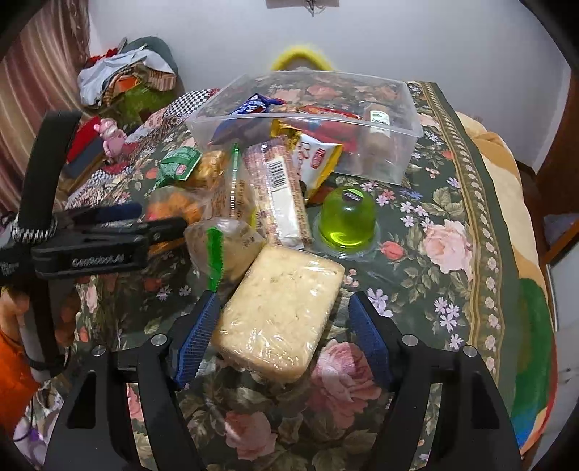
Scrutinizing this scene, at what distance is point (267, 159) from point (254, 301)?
124 millimetres

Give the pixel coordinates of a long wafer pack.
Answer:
[280,196]

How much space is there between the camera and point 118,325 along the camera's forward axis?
0.464 ft

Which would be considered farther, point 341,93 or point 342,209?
point 341,93

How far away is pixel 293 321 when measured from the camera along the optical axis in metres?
0.105

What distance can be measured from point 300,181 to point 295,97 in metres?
0.205

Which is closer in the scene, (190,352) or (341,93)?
(190,352)

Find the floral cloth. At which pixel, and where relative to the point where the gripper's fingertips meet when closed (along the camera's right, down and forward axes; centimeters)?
[452, 203], offset (17.3, -7.4, 5.0)

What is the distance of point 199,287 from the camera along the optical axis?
171mm

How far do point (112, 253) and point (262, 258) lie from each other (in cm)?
9.2

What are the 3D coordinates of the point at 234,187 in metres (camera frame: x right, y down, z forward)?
(-0.031, -0.034, 0.137)

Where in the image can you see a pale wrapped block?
[282, 308]

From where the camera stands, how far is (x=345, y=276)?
158 mm

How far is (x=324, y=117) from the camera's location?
0.571 feet

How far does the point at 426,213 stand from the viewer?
6.97 inches

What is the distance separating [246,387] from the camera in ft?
0.358

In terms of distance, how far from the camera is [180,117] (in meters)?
0.773

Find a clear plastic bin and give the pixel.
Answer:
[394, 152]

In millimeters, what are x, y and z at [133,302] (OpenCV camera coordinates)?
(-131, 55, 159)

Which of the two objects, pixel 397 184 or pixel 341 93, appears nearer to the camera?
pixel 397 184

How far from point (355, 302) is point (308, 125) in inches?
6.30
